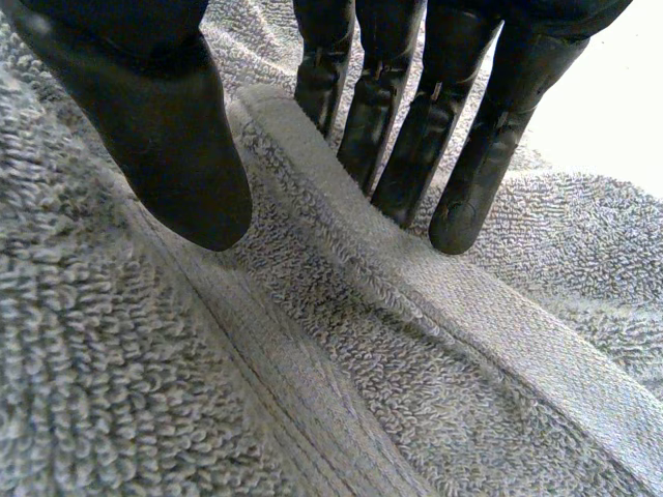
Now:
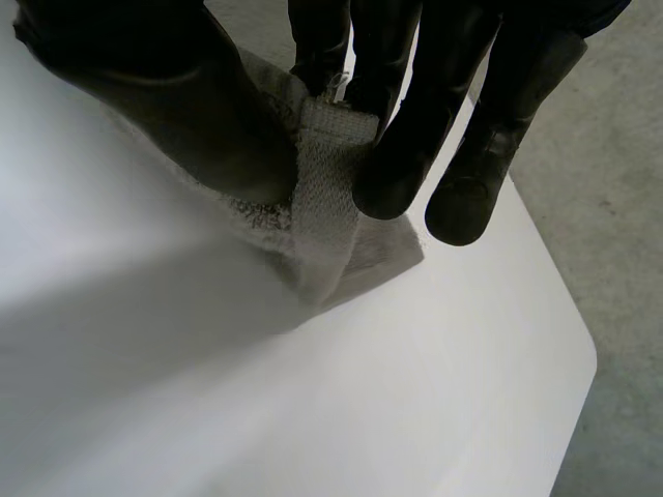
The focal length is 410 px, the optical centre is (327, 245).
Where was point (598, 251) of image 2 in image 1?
out of view
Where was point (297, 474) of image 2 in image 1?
out of view
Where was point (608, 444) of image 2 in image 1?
out of view
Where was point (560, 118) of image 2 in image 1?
out of view
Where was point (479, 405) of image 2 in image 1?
out of view
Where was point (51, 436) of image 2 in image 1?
out of view
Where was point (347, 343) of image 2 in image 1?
out of view
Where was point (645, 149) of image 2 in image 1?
out of view
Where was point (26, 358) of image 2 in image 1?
out of view
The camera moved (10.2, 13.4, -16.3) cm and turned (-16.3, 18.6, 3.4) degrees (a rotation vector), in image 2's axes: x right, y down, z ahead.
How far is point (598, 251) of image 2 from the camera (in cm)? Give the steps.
Same point in image 1: out of view, so can't triangulate
Depth ≈ 64.7 cm
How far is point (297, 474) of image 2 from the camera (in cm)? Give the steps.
Same point in image 1: out of view, so can't triangulate
Depth ≈ 26.9 cm
